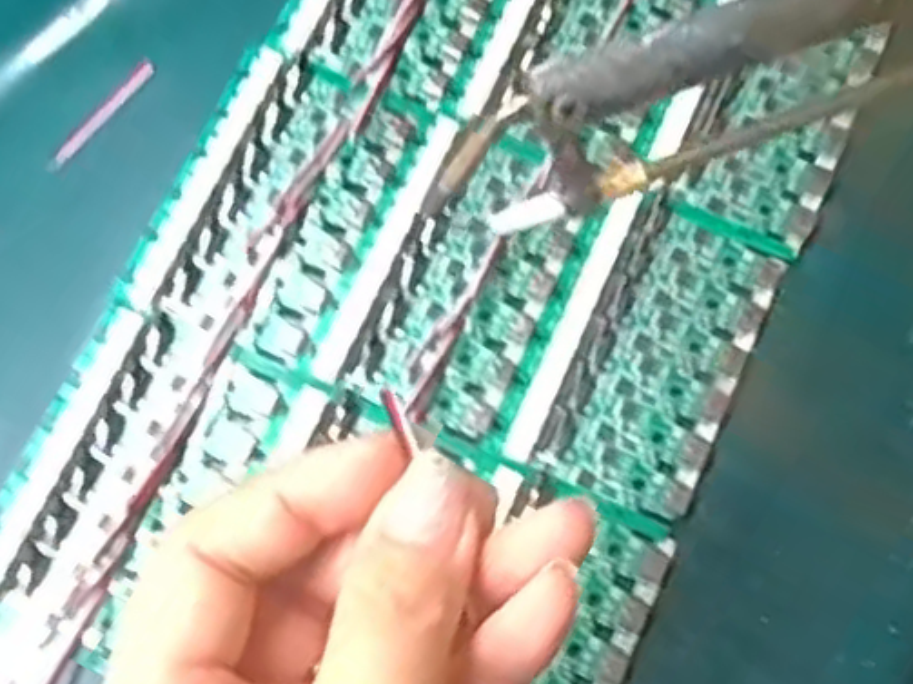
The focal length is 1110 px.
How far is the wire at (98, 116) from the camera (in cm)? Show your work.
Edge pixels: (152, 63), (52, 169)
Physical size ≈ 4.9 cm
Size in the image = √((152 − 52)² + (169 − 63)²) = 146 px
Depth = focal length × physical size / size in the image = 1110 × 4.9 / 146 = 37.3 cm
